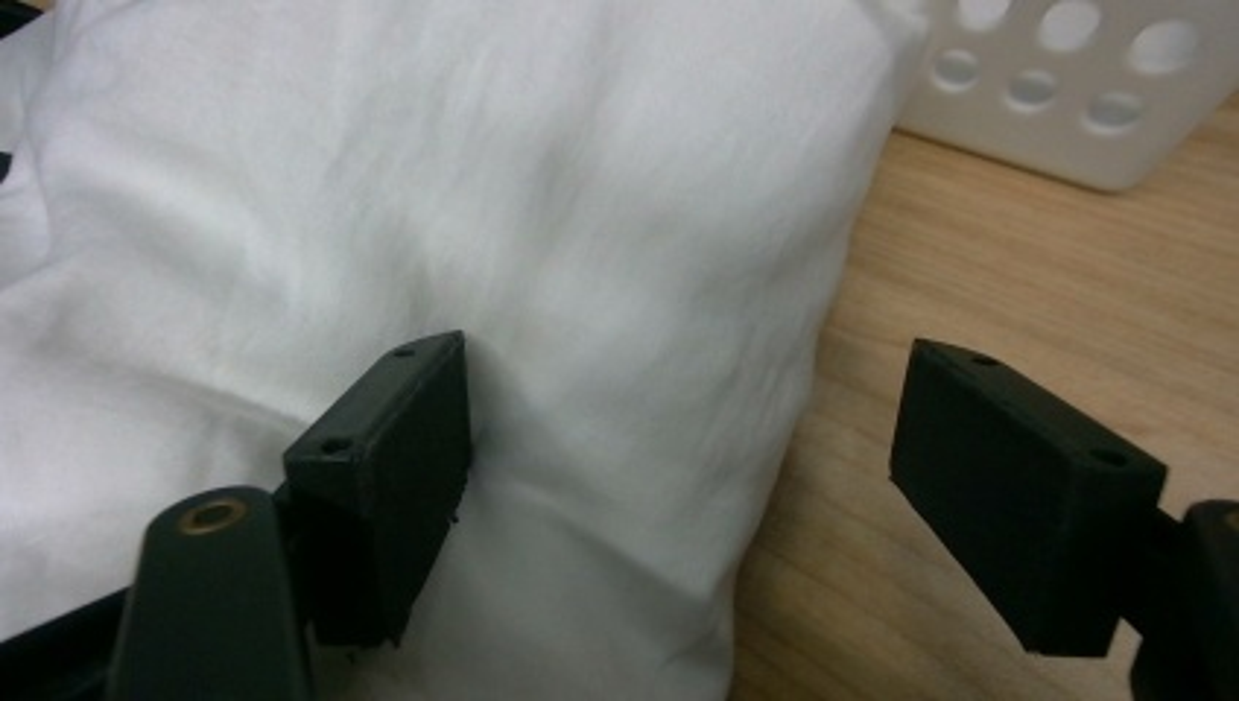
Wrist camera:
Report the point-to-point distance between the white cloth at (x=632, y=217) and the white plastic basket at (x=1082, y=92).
approximately 9.4 centimeters

